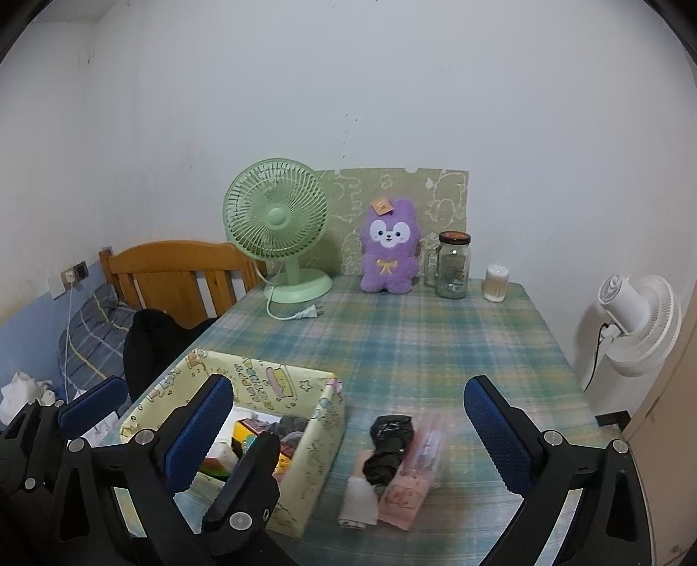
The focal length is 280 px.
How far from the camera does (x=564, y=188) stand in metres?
0.531

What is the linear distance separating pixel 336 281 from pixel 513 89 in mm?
685

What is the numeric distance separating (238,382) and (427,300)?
1.429 ft

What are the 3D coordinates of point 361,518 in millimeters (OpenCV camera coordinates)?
(12, 214, 189)

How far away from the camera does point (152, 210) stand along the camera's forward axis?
0.820m

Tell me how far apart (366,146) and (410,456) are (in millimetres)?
631

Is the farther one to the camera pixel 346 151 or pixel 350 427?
pixel 346 151

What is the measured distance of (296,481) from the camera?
16.9cm

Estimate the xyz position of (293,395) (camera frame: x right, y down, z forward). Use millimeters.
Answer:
(-62, 124, 289)

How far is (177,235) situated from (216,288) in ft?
0.800

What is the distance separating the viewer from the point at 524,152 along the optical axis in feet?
1.737

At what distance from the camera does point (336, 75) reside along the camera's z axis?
0.551m

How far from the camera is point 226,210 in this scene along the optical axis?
0.502 meters

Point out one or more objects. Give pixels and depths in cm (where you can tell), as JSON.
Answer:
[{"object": "green desk fan", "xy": [277, 230], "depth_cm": 52.4}, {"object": "worktop", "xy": [441, 348], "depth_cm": 44.4}, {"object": "glass jar", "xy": [452, 267]}, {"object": "wooden bed", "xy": [177, 275], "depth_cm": 87.8}, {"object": "purple plush toy", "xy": [389, 253], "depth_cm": 61.2}, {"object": "white fan", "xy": [636, 321]}]

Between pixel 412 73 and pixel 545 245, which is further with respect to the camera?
pixel 545 245

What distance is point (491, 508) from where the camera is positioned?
0.607 ft

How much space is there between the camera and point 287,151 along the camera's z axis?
0.660m

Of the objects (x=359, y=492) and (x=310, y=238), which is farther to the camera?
(x=310, y=238)
